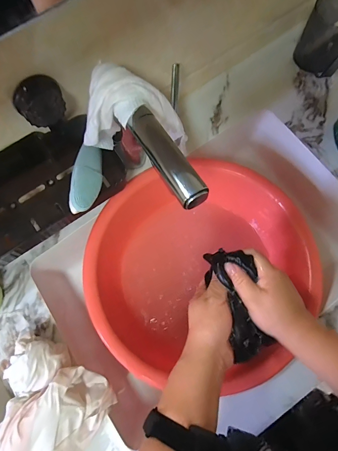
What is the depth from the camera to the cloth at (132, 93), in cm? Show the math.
Edge pixels: (84, 135), (186, 135)
Real size parallel to the image plane ~ 12.4 cm
Size in the image = 186 - 84 = 102 px
Focal length ~ 300 px
Depth = focal length * real size / size in the image = 300 * 12.4 / 102 = 36.5 cm
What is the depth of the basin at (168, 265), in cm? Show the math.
Edge pixels: (82, 276), (322, 276)
Real size parallel to the image plane ~ 42.0 cm
Size in the image = 322 - 82 = 240 px
Depth = focal length * real size / size in the image = 300 * 42.0 / 240 = 52.5 cm
